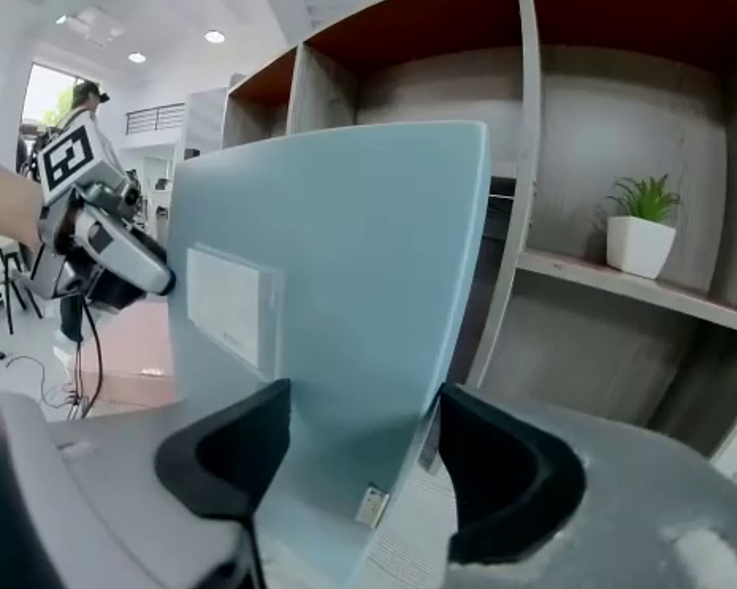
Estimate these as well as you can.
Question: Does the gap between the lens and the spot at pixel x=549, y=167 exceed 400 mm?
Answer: No.

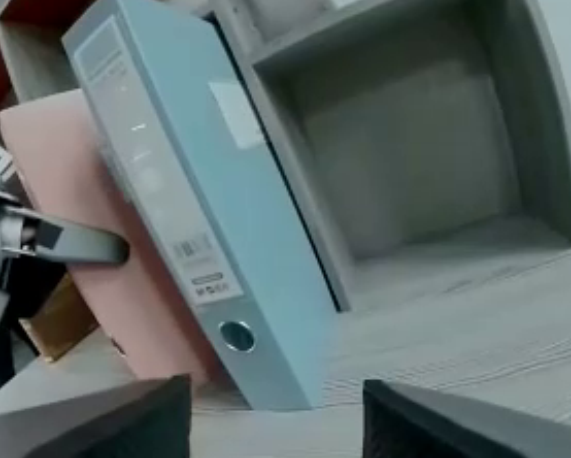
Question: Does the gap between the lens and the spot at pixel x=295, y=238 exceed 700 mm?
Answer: No.

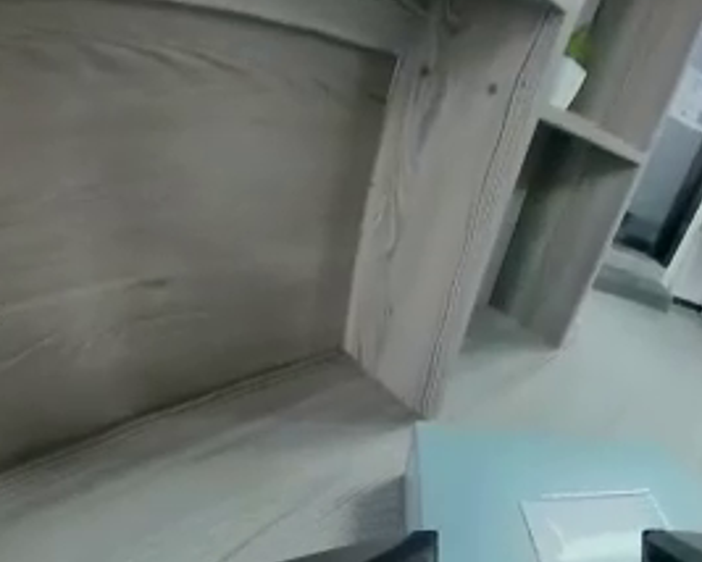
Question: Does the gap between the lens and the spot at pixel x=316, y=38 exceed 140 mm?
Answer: Yes.

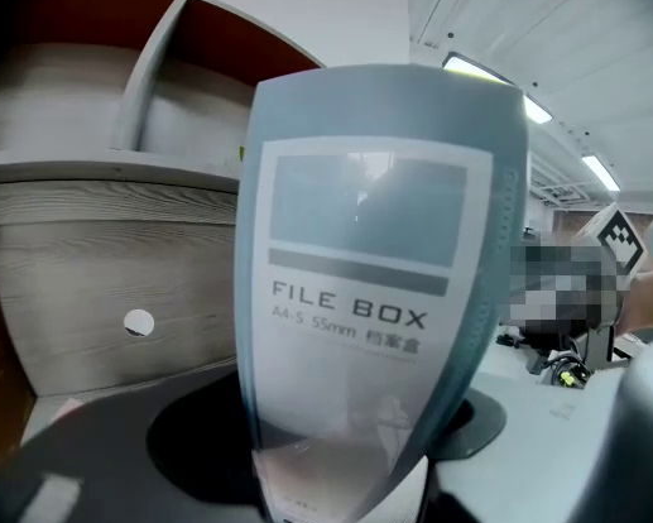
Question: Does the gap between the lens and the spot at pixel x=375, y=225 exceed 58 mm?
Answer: No.

